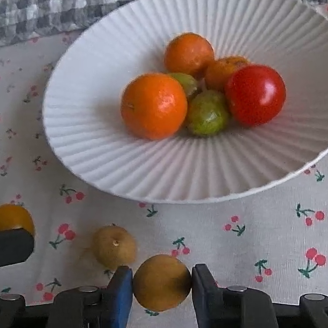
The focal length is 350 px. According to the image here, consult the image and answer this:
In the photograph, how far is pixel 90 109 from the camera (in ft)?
0.805

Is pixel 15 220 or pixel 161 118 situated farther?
pixel 161 118

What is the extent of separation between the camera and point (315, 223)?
0.189 m

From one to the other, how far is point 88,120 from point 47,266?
100 mm

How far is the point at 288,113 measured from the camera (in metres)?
0.214

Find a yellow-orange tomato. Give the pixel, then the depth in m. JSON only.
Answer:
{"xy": [10, 218], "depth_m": 0.180}

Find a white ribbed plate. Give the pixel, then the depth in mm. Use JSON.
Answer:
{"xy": [115, 163], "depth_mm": 207}

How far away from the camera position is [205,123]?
0.219 meters

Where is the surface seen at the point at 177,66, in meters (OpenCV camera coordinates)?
(0.010, -0.070, 0.248)

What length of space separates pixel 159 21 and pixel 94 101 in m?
0.096

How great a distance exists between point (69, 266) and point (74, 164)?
6.4 centimetres

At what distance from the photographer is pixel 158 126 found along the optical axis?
211 millimetres

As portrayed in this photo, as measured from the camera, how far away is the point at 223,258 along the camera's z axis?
0.190 m

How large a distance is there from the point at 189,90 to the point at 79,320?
18.1 cm

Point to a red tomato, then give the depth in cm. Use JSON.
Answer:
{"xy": [255, 94], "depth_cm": 20.1}

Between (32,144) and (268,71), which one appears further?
(32,144)

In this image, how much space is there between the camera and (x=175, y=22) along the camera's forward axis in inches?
11.18

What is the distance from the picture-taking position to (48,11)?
0.343 meters

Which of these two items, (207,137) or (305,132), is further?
(207,137)

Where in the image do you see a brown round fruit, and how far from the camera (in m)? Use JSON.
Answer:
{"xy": [161, 282], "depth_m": 0.126}

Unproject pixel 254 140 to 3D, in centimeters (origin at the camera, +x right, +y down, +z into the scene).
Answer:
(5.4, -1.5, 20.9)
